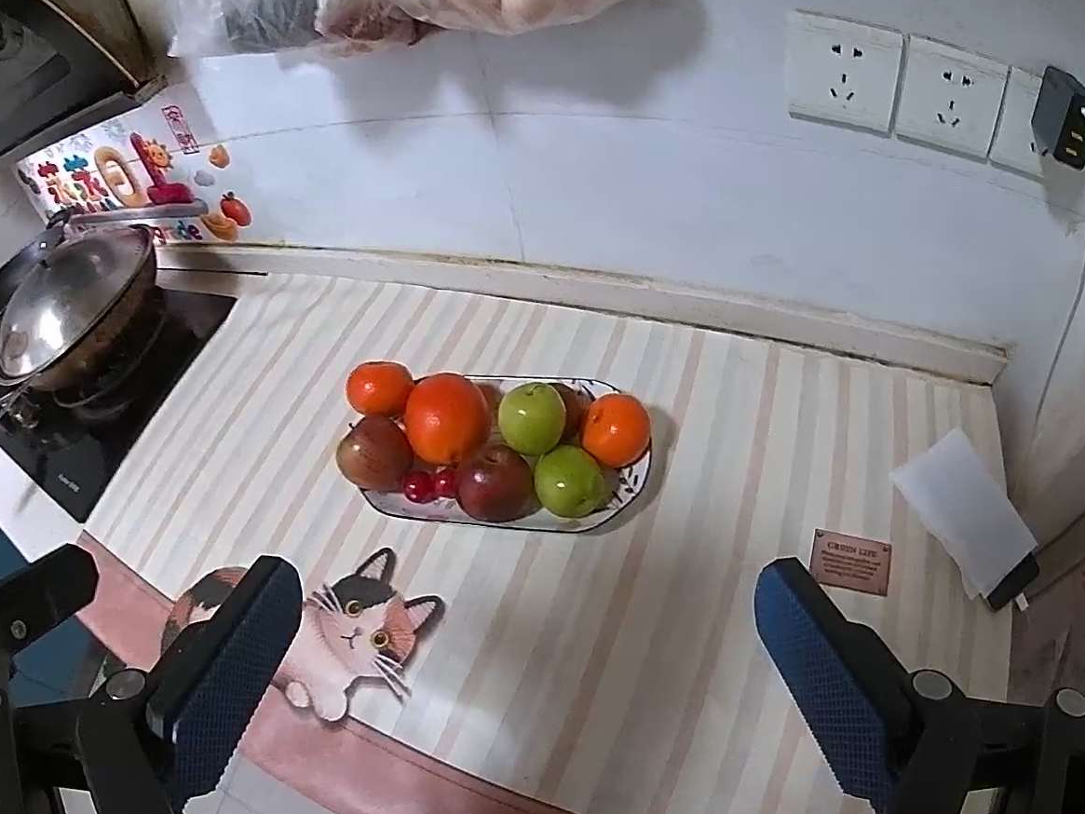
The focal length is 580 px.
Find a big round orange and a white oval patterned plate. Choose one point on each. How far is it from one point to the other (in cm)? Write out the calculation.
Big round orange: pixel (449, 421), depth ≈ 48.5 cm
White oval patterned plate: pixel (625, 484), depth ≈ 48.1 cm
Difference across the image ≈ 15.8 cm
Depth difference = 48.5 - 48.1 = 0.4 cm
Distance = √(difference across the image² + depth difference²) = √(15.8² + 0.4²) = 15.8 cm
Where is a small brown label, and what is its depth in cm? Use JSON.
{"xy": [858, 564], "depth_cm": 41.2}
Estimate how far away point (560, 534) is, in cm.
48.1
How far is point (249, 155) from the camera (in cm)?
63.2
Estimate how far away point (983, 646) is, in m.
0.337
